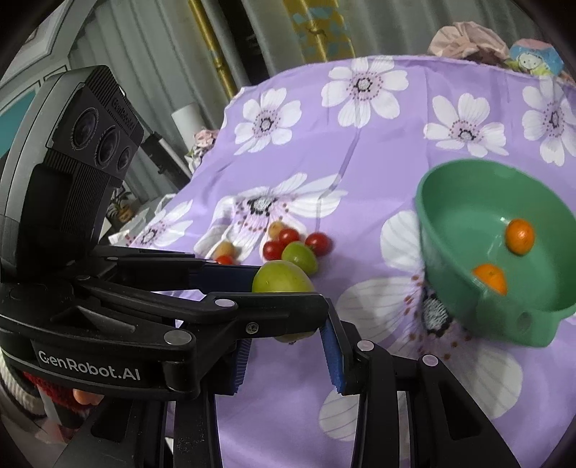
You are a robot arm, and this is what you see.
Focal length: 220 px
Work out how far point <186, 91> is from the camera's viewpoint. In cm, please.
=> 104.6 centimetres
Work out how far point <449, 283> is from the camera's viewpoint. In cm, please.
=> 12.5 centimetres
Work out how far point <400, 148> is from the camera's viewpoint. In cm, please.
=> 39.0 centimetres
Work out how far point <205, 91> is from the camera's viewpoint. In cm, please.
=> 103.4 centimetres
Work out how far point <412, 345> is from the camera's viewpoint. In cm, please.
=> 12.1 centimetres
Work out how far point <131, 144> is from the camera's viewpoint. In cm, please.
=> 10.2 centimetres
